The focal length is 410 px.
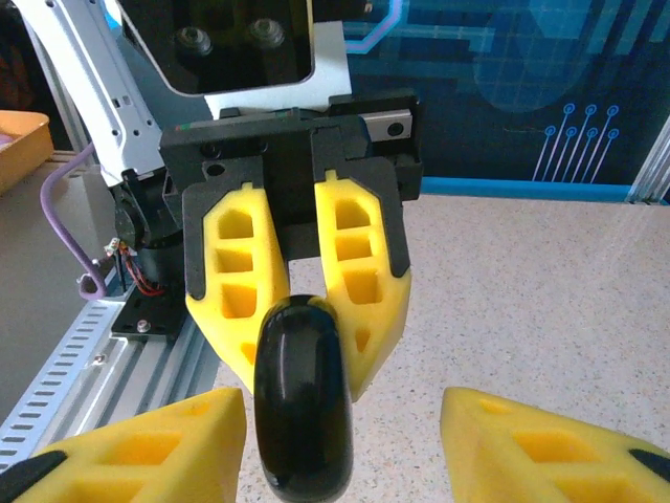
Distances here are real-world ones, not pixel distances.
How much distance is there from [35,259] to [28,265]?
12 mm

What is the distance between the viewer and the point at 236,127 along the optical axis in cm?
14.1

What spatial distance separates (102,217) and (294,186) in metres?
0.571

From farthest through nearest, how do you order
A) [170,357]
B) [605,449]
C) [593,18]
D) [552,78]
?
[552,78], [593,18], [170,357], [605,449]

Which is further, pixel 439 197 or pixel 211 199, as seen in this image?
pixel 439 197

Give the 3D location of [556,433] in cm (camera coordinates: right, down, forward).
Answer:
(3.8, 3.0, 7.0)

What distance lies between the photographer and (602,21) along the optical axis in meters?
0.607

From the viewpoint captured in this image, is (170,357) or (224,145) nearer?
(224,145)

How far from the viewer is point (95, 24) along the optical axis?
345mm

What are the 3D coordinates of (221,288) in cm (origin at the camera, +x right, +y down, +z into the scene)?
(-3.3, 0.9, 11.7)

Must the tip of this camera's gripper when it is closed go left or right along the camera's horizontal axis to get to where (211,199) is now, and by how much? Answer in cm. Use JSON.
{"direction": "left", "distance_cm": 4.0}

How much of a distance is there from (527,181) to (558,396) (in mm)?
489

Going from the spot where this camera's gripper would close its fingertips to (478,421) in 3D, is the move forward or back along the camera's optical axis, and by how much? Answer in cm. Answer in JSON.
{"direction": "back", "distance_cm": 2.1}

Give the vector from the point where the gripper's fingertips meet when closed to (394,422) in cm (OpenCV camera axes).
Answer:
(5.0, 11.6, 27.5)

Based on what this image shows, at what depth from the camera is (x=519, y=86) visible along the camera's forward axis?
666 millimetres

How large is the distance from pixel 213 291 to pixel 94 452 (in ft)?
0.185

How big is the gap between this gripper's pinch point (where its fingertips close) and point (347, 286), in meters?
0.036

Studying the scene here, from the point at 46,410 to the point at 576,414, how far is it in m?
0.486

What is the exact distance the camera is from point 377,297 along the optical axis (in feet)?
0.393

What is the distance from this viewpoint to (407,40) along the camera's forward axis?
629 millimetres

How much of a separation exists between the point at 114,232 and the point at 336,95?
1.771 feet

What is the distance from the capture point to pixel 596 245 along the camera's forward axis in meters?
0.597

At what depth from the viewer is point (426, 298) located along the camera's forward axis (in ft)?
1.633

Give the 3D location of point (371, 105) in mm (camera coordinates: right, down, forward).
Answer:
(12, -54, 147)

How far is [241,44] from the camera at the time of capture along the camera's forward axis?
100 millimetres

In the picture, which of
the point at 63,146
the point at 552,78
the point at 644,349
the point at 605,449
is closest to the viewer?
the point at 605,449

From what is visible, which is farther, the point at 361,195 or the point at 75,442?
the point at 361,195
